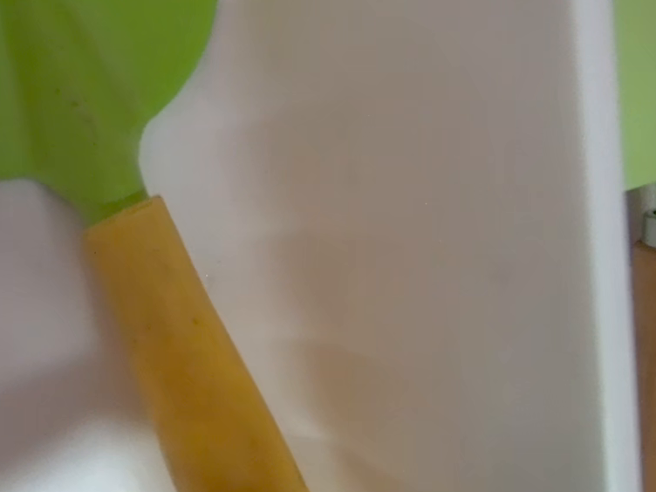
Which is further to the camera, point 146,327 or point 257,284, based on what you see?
point 257,284

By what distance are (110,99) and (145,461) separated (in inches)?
2.73

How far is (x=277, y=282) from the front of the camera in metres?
0.12

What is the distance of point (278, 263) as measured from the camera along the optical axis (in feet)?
0.39

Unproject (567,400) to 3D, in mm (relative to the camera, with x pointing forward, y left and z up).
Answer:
(86, -30, -19)

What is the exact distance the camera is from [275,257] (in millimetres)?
120

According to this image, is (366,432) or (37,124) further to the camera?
(366,432)

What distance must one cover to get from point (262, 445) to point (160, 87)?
0.06m

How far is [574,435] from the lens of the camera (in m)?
0.09

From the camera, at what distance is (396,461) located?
4.44 inches

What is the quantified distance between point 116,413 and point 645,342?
0.524 feet

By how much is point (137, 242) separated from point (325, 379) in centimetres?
4.8

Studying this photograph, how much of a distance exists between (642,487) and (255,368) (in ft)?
0.48

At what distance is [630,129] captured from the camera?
181mm

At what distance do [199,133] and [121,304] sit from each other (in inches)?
1.41

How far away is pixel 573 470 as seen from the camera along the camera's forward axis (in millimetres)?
88

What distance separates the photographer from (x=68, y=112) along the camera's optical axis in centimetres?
9.5

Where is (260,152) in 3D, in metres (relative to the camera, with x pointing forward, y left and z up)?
(0.114, 0.014, 0.017)

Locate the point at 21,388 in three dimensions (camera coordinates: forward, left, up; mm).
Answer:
(99, 57, -25)

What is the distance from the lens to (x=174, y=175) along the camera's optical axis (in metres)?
0.11
